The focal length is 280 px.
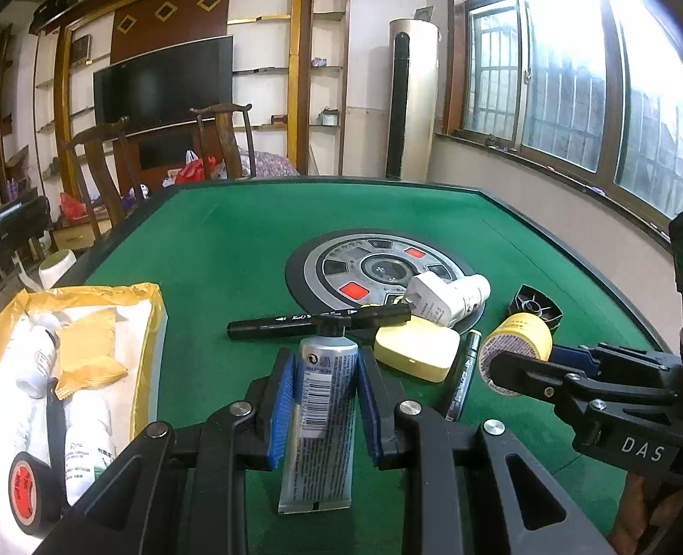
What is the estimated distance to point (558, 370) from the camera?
93 mm

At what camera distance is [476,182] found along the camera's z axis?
5.165 ft

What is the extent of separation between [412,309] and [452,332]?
0.133 ft

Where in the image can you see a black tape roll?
(30, 493)

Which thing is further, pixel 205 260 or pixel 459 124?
pixel 459 124

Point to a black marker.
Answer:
[315, 323]

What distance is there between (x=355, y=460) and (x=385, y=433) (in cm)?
9.1

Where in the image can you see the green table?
[228,238]

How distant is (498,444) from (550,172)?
1.473 metres

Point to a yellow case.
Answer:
[417,352]

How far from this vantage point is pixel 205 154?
118.2cm

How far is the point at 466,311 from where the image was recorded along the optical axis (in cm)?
22.8

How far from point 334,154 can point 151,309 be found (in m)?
2.154

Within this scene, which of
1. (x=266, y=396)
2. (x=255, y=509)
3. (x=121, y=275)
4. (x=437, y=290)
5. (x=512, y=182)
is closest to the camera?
(x=266, y=396)

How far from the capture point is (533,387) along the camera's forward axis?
98 millimetres

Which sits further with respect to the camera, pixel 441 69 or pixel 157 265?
pixel 441 69

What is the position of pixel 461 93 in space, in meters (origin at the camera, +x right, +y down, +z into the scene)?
(0.902, -1.351, 1.609)

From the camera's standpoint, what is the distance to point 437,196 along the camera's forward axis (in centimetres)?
62.1

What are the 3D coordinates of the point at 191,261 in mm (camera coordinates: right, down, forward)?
(-183, -20, 309)

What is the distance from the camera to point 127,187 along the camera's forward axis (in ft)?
5.960

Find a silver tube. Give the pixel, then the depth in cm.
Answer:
(321, 420), 10.4 cm

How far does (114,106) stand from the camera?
133.8 cm
